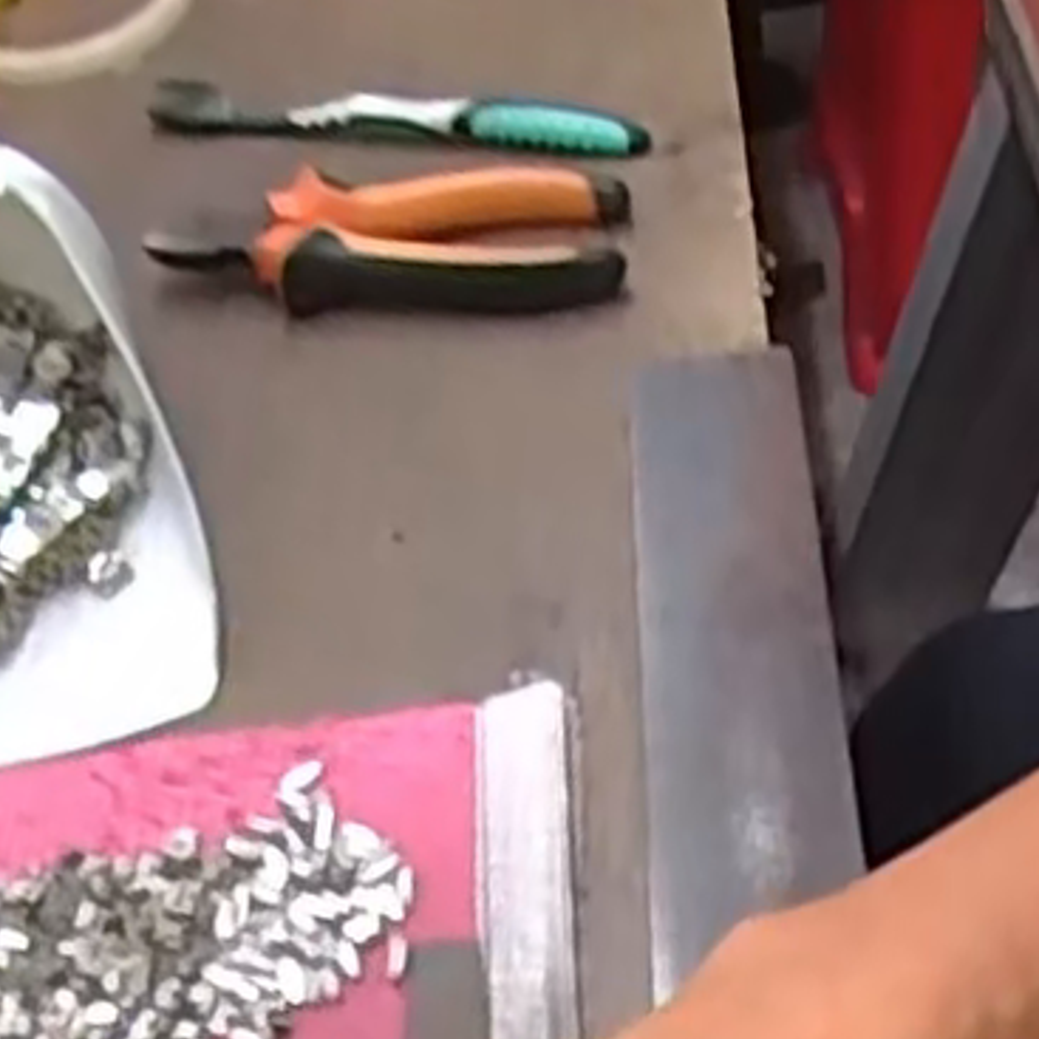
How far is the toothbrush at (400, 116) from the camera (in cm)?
65.3
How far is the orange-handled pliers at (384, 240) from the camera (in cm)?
59.4
